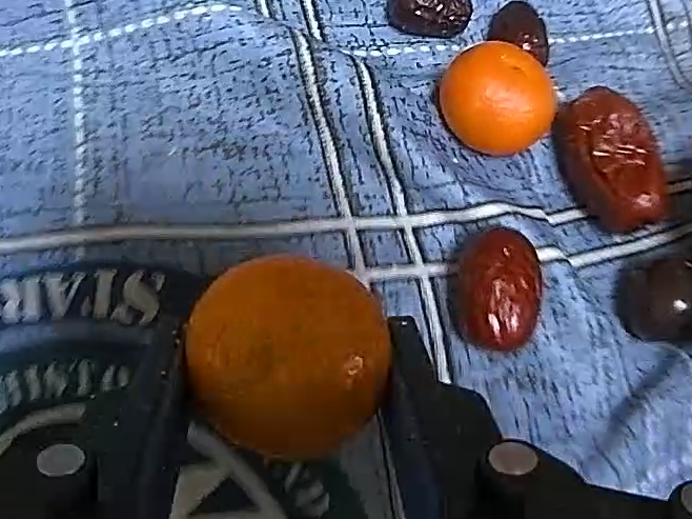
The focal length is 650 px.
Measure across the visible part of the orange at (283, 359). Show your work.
Actual size ~ 3.4 cm
Edge pixels: (256, 450), (314, 260)
Size in pixels = sqrt((314 - 256)**2 + (450 - 260)**2) = 199 px
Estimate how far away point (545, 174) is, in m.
0.182
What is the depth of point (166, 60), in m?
0.188
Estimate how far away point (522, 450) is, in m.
0.077
